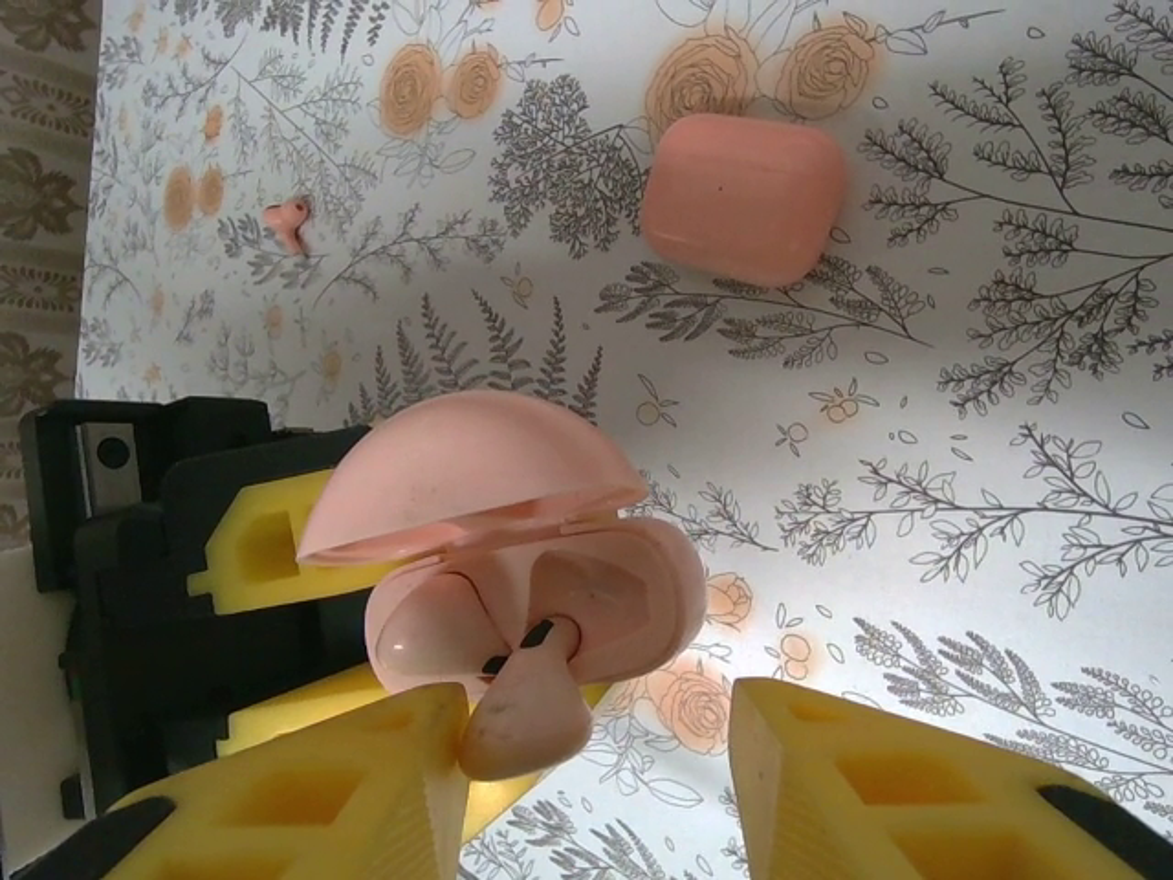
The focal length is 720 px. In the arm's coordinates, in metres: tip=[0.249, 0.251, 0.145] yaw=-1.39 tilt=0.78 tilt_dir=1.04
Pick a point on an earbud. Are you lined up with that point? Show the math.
Earbud: at (532, 719)
Where the gripper would land if it went straight down: (600, 712)
Gap right in the image ~ -0.003 m
Gap up in the image ~ 0.002 m
Image right, in the arm's axes = (cos(yaw), sin(yaw)) = (cos(-1.39), sin(-1.39)) = (0.180, -0.984)
Image up, in the arm's axes = (-sin(yaw), cos(yaw)) = (0.984, 0.180)
Move = gap right * image right + gap up * image up = -0.003 * (0.180, -0.984) + 0.002 * (0.984, 0.180) = (0.001, 0.003) m
New position = tip + move = (0.249, 0.251) + (0.001, 0.003) = (0.250, 0.254) m
Length of the move = sqrt(0.001**2 + 0.003**2) = 0.003 m
Lined up (within 0.02 m)? 0.003 < 0.02, so yes
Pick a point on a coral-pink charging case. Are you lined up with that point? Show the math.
Coral-pink charging case: at (495, 494)
Where the gripper would land if it went straight down: (600, 712)
Gap right in the image ~ -0.001 m
Gap up in the image ~ 0.029 m
Image right, in the arm's axes = (cos(yaw), sin(yaw)) = (cos(-1.39), sin(-1.39)) = (0.180, -0.984)
Image up, in the arm's axes = (-sin(yaw), cos(yaw)) = (0.984, 0.180)
Move = gap right * image right + gap up * image up = -0.001 * (0.180, -0.984) + 0.029 * (0.984, 0.180) = (0.028, 0.006) m
New position = tip + move = (0.249, 0.251) + (0.028, 0.006) = (0.277, 0.257) m
Length of the move = sqrt(0.028**2 + 0.006**2) = 0.029 m
Lined up (within 0.02 m)? 0.029 >= 0.02, so no
